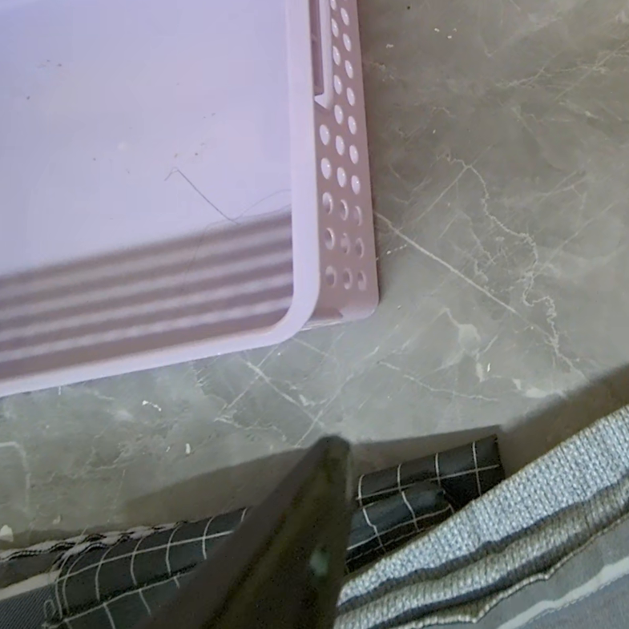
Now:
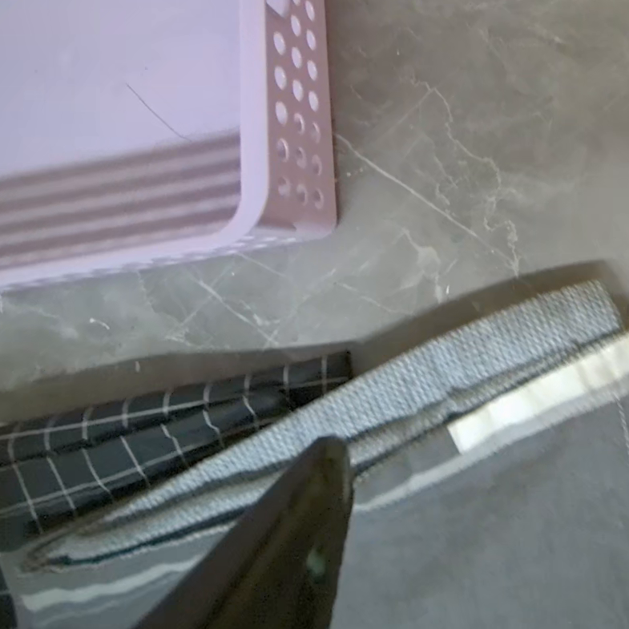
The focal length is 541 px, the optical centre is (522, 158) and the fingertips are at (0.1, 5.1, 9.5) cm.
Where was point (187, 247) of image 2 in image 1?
[248, 339]
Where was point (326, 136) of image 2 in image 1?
[367, 217]
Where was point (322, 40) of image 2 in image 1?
[362, 123]
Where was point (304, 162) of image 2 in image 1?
[348, 245]
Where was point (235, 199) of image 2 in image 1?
[284, 285]
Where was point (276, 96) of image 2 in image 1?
[323, 187]
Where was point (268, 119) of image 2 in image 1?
[317, 210]
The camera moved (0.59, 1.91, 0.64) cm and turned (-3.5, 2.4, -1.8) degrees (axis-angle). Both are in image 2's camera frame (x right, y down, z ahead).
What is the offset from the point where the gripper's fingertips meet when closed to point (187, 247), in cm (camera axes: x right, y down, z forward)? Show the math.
In image 1: (248, 339)
Lens distortion: small, but non-square pixels can throw off triangulation
Depth ≈ 19.3 cm
Right of the camera ≈ -12.0 cm
Down from the camera ≈ 3.0 cm
From the fingertips = (right, down, depth) − fingertips = (-12.0, 3.0, 19.3) − (0.1, 5.1, 9.5) = (-12.1, -2.1, 9.8) cm
Between the fingers? no
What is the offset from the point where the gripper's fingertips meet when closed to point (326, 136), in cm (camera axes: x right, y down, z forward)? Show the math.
In image 1: (367, 217)
Lens distortion: small, but non-square pixels can throw off triangulation
Depth ≈ 27.0 cm
Right of the camera = (x − centre x) × depth ÷ focal length = (326 − 522) × 27.0 ÷ 541 = -9.8 cm
Down from the camera = (y − centre y) × depth ÷ focal length = (136 − 158) × 27.0 ÷ 541 = -1.1 cm
From the fingertips = (right, down, depth) − fingertips = (-9.8, -1.1, 27.0) − (0.1, 5.1, 9.5) = (-9.9, -6.2, 17.5) cm
Between the fingers? no
